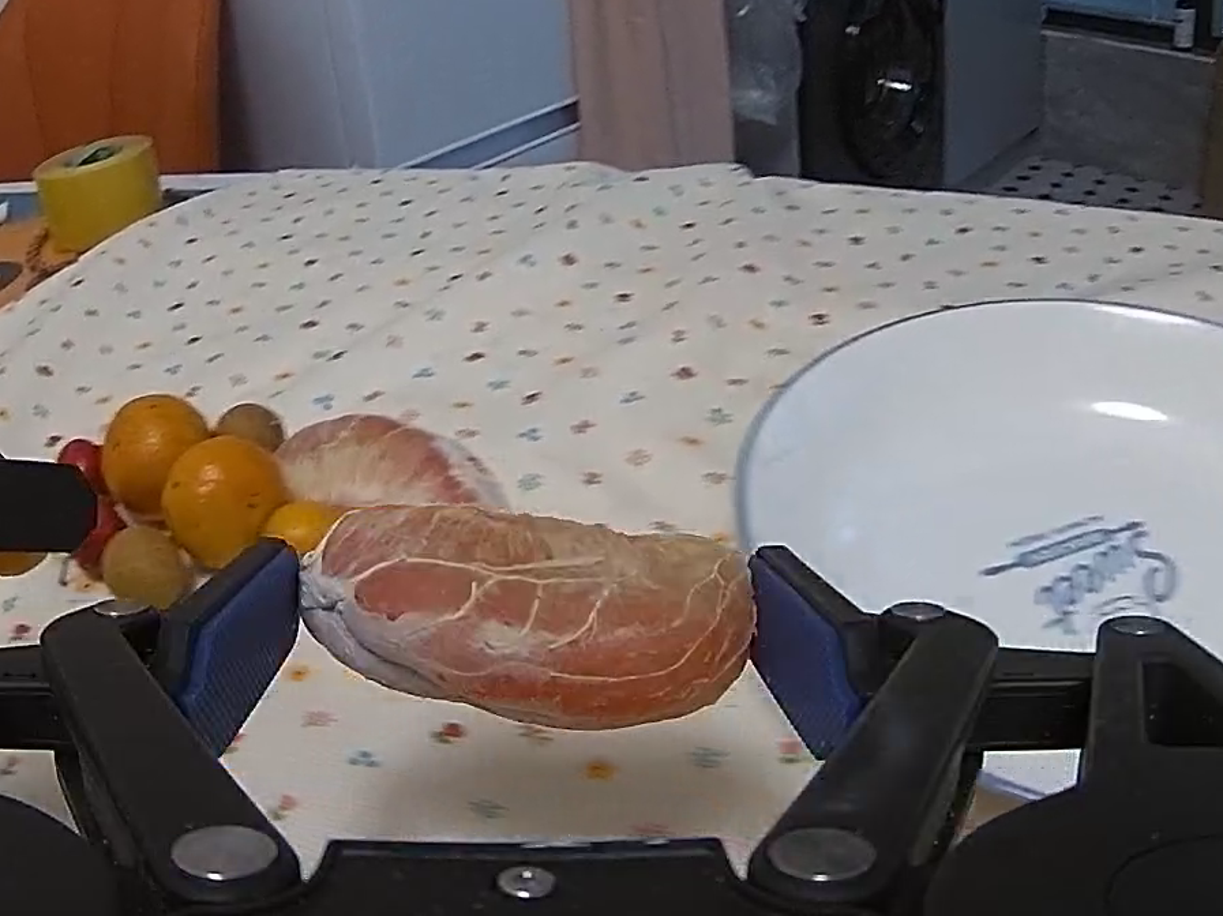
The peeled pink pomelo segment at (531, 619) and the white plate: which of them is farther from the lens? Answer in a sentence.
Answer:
Between the peeled pink pomelo segment at (531, 619) and the white plate, the greater distance from the camera belongs to the white plate.
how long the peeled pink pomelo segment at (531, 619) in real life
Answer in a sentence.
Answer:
The longest visible dimension of the peeled pink pomelo segment at (531, 619) is 6.0 cm.
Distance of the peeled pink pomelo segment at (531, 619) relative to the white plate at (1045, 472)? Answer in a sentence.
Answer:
A straight line from the white plate at (1045, 472) to the peeled pink pomelo segment at (531, 619) would be 21.9 cm long.
